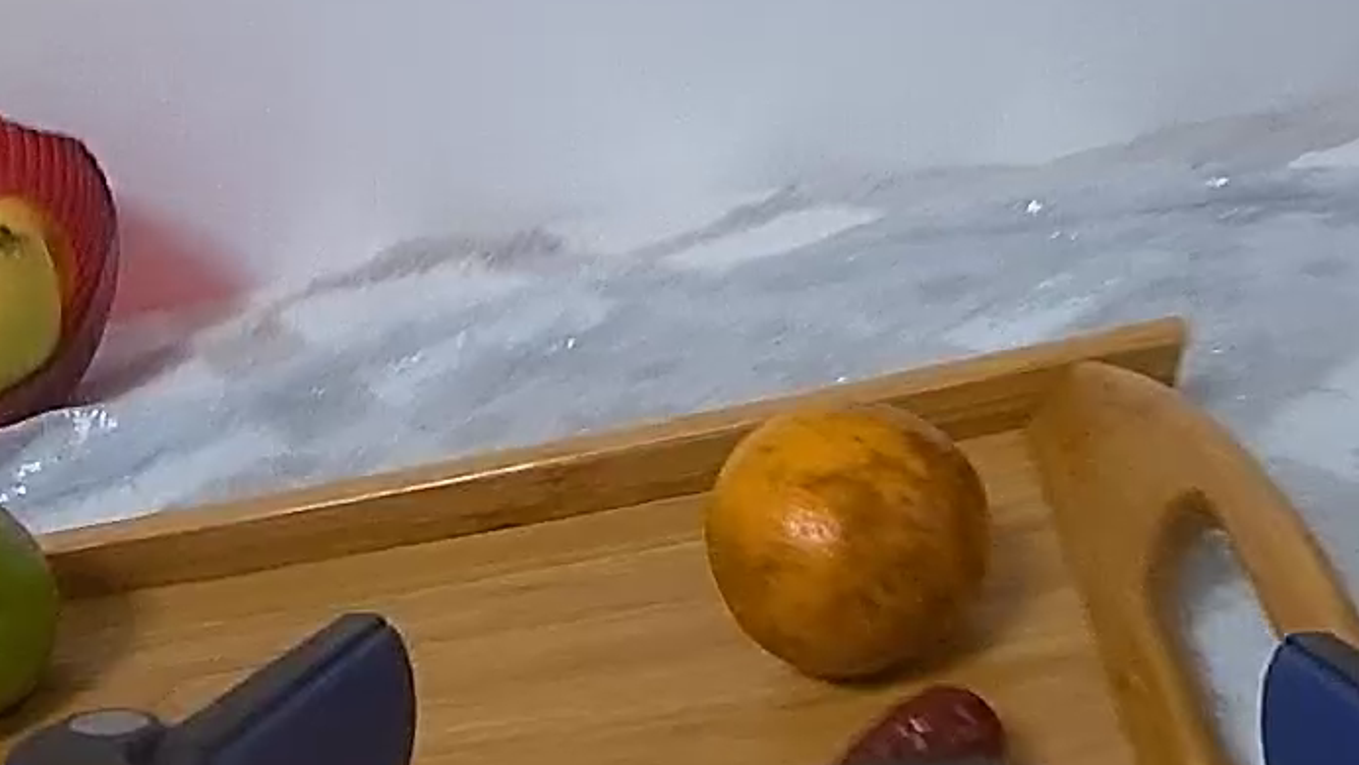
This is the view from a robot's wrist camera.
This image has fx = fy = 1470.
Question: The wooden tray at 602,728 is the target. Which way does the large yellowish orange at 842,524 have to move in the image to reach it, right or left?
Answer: Left

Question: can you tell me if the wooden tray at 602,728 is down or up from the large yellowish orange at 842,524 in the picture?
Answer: Down

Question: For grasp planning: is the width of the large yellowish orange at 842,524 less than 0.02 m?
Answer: No

